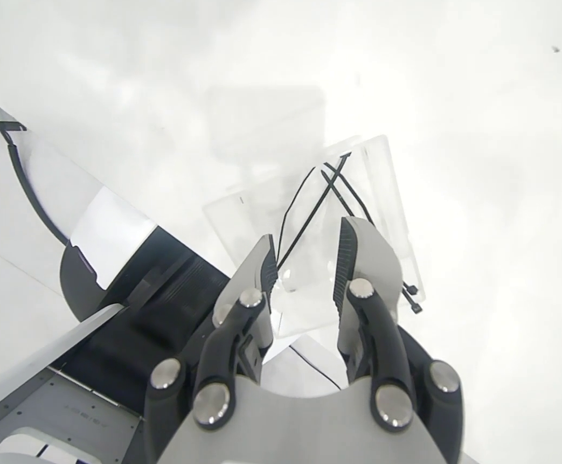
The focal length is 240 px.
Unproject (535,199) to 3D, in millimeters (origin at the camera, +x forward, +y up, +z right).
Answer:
(135, 20, 161)

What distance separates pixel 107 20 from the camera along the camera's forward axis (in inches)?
5.33

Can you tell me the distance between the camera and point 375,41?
0.392 feet

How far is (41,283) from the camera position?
3.673 feet

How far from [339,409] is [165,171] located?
15.9 centimetres

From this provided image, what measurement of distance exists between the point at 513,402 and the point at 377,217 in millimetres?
236

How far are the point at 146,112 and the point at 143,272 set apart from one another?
58.4 cm

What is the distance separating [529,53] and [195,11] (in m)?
0.171

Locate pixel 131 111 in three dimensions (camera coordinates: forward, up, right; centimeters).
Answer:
(15.1, 7.0, -8.5)

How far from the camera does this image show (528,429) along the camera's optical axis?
21.4 cm

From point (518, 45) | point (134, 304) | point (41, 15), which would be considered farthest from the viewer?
point (134, 304)

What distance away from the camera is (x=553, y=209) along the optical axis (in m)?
0.135

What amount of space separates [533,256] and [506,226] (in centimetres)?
3.4

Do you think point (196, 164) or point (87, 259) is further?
point (87, 259)

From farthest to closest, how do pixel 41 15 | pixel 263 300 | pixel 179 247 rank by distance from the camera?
pixel 179 247 > pixel 41 15 > pixel 263 300

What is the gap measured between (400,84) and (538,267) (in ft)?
0.523

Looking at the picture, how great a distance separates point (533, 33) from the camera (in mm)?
107

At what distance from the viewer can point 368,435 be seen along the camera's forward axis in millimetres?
51

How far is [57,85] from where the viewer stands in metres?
0.151

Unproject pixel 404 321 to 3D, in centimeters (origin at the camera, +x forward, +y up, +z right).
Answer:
(18.4, -7.3, 10.2)

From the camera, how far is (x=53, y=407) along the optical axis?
0.426 meters

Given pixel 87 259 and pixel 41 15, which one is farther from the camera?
pixel 87 259

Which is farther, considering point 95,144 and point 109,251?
point 109,251
